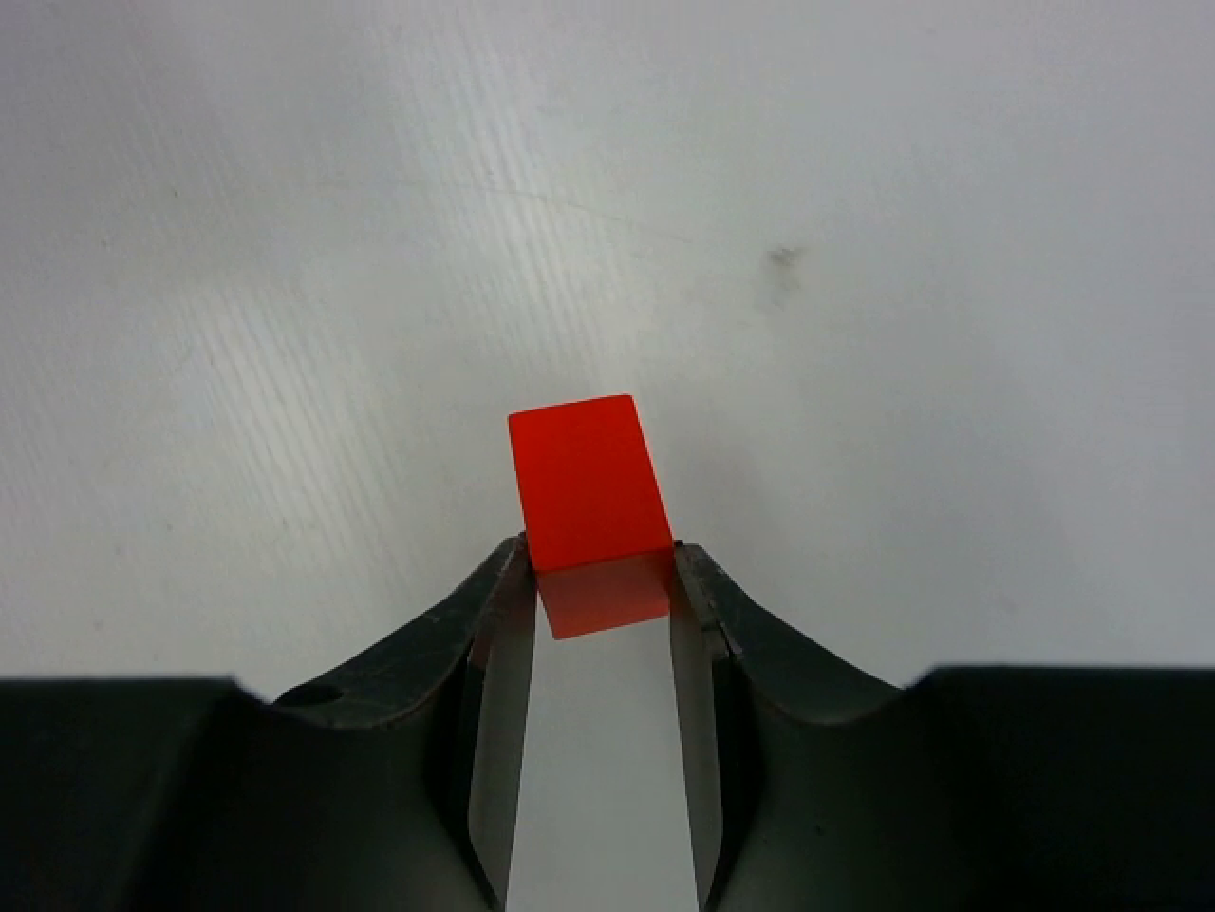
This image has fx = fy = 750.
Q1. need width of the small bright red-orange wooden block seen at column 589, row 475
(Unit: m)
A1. 0.024 m

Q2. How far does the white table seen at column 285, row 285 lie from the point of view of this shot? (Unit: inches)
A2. 8.8 in

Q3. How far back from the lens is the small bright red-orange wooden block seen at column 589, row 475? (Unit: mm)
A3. 135 mm

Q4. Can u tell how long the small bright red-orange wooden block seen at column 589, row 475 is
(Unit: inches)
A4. 1.8 in

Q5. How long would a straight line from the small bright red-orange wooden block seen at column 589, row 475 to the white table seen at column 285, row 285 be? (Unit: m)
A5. 0.138 m

